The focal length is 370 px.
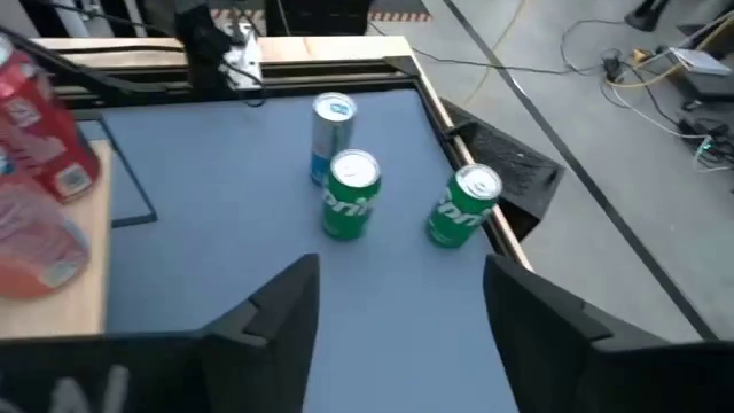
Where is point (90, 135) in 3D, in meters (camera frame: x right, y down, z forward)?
(-0.405, -0.107, 0.531)

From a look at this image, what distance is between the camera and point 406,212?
54.8cm

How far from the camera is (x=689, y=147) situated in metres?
2.185

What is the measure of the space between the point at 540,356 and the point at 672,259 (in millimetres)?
2040

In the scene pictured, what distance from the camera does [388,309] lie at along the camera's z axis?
0.457 meters

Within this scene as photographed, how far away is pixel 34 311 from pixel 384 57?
2.167ft

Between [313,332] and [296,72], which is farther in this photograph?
[296,72]

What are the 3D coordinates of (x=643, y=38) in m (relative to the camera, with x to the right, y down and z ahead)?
(2.216, -1.394, 2.990)

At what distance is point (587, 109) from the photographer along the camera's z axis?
2252 mm

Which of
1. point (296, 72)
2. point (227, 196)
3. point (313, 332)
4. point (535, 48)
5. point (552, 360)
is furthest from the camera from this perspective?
point (535, 48)

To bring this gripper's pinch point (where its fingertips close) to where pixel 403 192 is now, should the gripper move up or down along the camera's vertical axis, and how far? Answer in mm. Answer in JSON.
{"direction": "up", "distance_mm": 46}

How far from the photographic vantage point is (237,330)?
6.2cm

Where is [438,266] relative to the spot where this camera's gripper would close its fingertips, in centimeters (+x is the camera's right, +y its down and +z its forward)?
(8.1, 5.8, 39.5)

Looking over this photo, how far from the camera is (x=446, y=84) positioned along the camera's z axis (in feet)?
7.115

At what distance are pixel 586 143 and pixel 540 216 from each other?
141.9 cm

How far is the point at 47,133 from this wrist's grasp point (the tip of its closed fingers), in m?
0.295

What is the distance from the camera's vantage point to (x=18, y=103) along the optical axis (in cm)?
23.8

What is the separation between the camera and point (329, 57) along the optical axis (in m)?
0.711

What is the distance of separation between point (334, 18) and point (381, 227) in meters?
1.781

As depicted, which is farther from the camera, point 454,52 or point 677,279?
point 454,52

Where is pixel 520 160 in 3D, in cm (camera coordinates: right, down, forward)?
(41.3, -13.8, 102.8)

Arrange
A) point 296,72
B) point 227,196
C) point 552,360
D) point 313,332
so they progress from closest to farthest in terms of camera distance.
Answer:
point 552,360
point 313,332
point 227,196
point 296,72

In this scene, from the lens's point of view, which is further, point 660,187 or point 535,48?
point 535,48

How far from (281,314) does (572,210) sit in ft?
6.251

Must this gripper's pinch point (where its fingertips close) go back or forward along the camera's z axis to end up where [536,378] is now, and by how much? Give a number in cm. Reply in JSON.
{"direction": "back", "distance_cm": 3.1}

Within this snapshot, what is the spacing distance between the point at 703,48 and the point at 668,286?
88.86 inches

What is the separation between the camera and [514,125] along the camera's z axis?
2.036m
